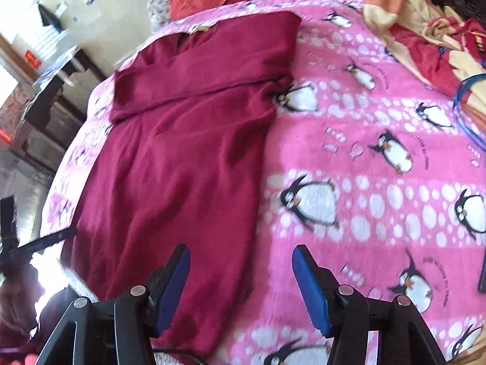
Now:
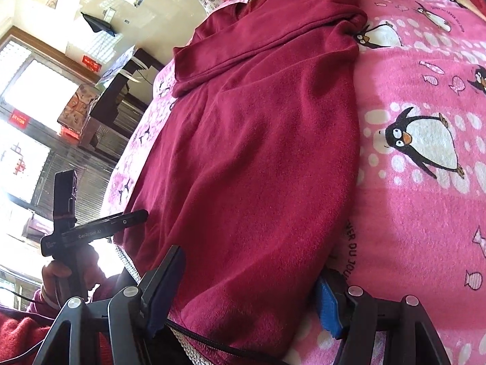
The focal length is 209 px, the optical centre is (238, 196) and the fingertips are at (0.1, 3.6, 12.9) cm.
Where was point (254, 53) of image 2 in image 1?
[187, 95]
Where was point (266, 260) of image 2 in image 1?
[199, 289]
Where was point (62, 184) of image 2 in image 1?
[6, 208]
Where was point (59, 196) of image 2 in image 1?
[4, 220]
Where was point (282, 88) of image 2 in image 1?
[206, 149]
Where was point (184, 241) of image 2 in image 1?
[132, 271]
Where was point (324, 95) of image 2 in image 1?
[237, 163]
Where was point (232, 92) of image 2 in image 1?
[164, 137]
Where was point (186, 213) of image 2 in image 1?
[130, 248]
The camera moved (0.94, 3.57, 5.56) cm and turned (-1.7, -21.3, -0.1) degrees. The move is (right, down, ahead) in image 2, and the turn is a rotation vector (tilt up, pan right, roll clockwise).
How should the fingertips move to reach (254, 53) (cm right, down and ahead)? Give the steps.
Same point in image 1: (187, 95)
Lens distortion: too large to triangulate
Depth by eye ≈ 24.5 cm
Right of the camera ≈ 2.3 cm
Down from the camera ≈ -20.2 cm
From the fingertips = (right, down, depth) − fingertips = (2.3, -20.2, 24.5) − (0.1, 3.6, 12.9) = (2.2, -23.8, 11.6) cm
If I closed now, would that point be between the fingertips? no
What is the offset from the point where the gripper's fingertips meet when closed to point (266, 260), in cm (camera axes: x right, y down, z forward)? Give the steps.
Same point in image 1: (199, 289)
Lens distortion: too large to triangulate
Depth by eye ≈ 11.0 cm
Right of the camera = (x − centre x) × depth / focal length = (266 − 238) × 11.0 / 209 = 1.5 cm
Down from the camera = (y − centre y) × depth / focal length = (260 − 196) × 11.0 / 209 = 3.4 cm
From the fingertips = (right, down, depth) − fingertips = (1.5, 3.4, 11.0) − (0.1, 3.6, 12.9) = (1.4, -0.2, -1.9) cm
If I closed now, would that point be between the fingertips? yes
